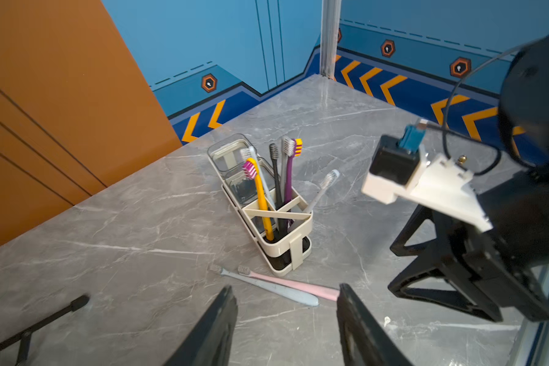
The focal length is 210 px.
1. Side of the light blue toothbrush located at 273,288 with respect to the end effector: left or right? Reply in plain English.
Going by the photo, left.
2. In the left-right direction, how far is the pink toothbrush located at 298,284 from the fingers? Reply in plain English.
Close to 0.7 inches to the right.
3. How far must I push the gripper forward so the fingertips line up with the pink toothbrush located at 298,284? Reply in plain English.
About 6.2 inches.
4. how much further does the gripper need to advance to be level with the light blue toothbrush located at 273,288
Reply in plain English.
About 6.1 inches along the axis.
